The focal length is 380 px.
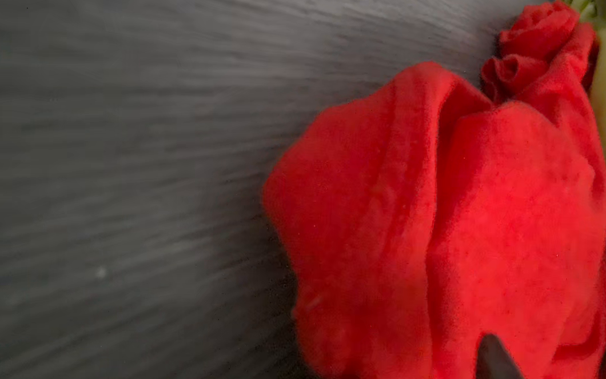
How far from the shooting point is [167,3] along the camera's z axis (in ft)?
0.252

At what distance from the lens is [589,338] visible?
0.163 m

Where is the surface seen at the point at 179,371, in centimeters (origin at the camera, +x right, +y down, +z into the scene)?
(-2.0, 2.9, 7.9)

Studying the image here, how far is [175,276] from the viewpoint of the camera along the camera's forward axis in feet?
0.258

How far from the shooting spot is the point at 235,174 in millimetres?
86

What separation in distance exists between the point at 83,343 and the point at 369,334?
0.144 ft

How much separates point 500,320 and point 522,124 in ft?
0.186

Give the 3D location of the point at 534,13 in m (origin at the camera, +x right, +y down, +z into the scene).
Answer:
(0.129, -0.093, 0.182)

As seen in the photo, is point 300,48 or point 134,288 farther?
point 300,48

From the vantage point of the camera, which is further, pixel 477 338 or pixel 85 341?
pixel 477 338

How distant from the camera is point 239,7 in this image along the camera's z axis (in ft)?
0.283

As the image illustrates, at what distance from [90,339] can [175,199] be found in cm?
2.2

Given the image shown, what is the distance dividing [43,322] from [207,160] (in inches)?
1.23

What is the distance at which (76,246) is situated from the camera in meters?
0.070

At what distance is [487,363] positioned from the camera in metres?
0.078

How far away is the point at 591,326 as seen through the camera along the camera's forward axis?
16.0 centimetres

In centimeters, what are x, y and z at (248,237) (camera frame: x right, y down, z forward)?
(-1.0, 0.9, 8.8)

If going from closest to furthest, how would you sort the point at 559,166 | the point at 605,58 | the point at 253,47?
the point at 253,47 < the point at 559,166 < the point at 605,58

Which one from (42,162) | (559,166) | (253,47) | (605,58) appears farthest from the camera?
(605,58)

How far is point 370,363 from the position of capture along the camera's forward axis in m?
0.074

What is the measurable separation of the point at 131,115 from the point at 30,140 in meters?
0.013

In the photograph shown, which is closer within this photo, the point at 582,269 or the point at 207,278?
the point at 207,278

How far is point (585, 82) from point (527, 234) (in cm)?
11.6
